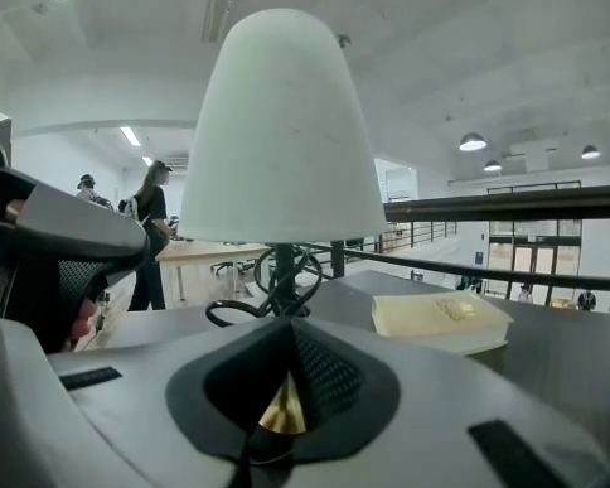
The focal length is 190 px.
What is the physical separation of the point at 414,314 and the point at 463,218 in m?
0.408

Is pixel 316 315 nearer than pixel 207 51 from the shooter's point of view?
Yes

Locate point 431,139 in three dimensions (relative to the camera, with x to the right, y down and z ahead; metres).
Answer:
(3.167, -2.452, 3.791)

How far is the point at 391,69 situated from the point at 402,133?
4.131 ft

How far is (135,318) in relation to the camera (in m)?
0.326

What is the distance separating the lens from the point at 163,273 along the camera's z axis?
3.382 ft

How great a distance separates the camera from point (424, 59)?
1.958 meters

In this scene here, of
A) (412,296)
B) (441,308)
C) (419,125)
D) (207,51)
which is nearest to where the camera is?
(441,308)

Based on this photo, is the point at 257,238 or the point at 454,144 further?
the point at 454,144

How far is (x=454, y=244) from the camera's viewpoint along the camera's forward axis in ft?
16.315

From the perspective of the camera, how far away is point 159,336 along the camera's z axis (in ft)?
0.951

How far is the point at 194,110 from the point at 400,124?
11.963ft

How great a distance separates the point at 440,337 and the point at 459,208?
44.6 centimetres

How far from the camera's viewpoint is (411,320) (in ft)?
0.931

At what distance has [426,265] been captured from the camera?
0.643 meters

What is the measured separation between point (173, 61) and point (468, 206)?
298.5 centimetres

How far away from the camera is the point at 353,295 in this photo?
510 millimetres

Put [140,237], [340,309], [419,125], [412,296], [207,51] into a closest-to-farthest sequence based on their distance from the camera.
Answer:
[140,237] < [412,296] < [340,309] < [207,51] < [419,125]

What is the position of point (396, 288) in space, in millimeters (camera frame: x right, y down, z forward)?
(270, 134, 541)

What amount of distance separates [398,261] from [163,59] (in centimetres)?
303.4

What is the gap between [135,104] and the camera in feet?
4.084

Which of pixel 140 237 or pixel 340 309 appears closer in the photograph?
pixel 140 237

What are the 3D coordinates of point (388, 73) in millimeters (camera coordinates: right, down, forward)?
(1523, -2862, 2385)
